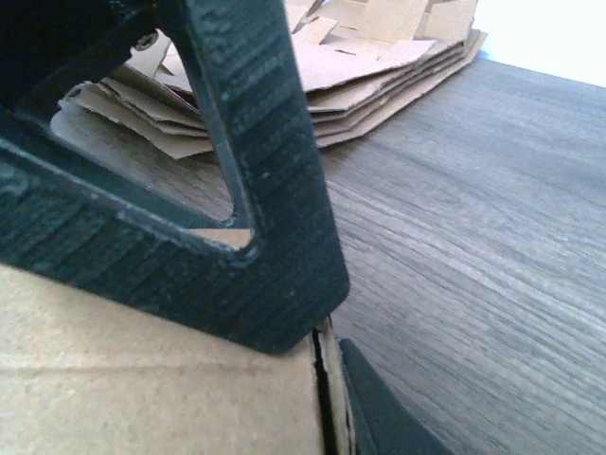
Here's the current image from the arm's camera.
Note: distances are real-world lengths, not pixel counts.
Based on this photo, what's the distance between the spot at pixel (124, 16) and the spot at pixel (501, 71)?

47.6 centimetres.

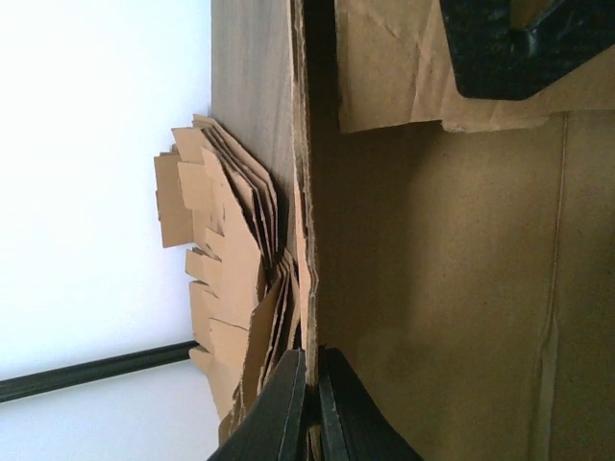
Based on this photo, what's the distance between the spot at pixel (462, 278) and the spot at pixel (58, 370)?

86.2 centimetres.

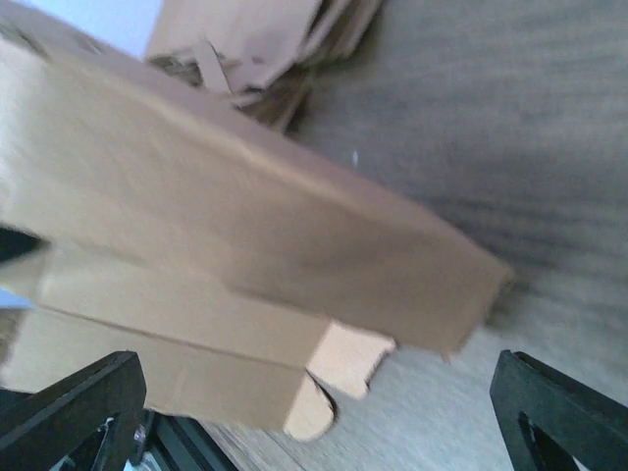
Based on this photo, what's the distance between the spot at pixel (573, 91) and the spot at pixel (453, 270)?

12.8 centimetres.

